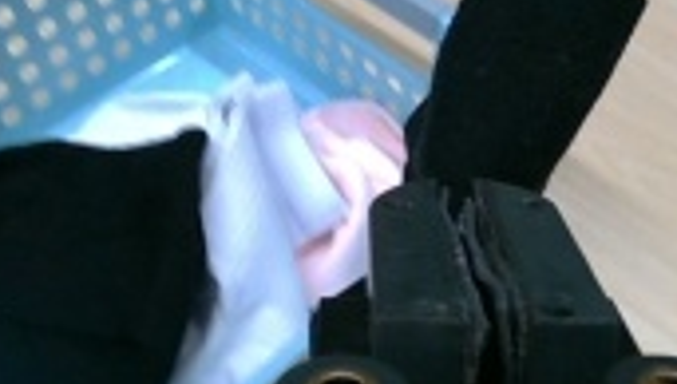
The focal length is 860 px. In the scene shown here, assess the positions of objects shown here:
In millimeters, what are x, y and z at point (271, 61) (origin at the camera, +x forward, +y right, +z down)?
(429, -33, -65)

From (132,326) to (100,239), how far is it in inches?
1.82

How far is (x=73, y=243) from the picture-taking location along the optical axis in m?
0.342

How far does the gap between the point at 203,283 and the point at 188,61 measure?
16.8cm

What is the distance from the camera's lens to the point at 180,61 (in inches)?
17.14

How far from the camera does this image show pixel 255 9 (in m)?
0.417

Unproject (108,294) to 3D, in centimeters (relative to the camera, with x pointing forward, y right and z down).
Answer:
(32.3, -8.5, 3.8)

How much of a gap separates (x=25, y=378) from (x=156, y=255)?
6.9 centimetres

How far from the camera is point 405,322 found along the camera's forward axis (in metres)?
0.079

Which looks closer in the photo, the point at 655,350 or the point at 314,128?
the point at 655,350

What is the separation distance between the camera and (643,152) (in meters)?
0.393

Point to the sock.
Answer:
(528, 69)

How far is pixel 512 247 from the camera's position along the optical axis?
3.61 inches

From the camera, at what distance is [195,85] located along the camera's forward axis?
0.426 metres

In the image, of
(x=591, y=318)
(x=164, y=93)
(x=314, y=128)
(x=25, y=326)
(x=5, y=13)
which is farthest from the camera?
(x=164, y=93)

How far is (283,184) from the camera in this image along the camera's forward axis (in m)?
0.345

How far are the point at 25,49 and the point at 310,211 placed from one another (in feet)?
0.467

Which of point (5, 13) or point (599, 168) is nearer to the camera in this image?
point (5, 13)
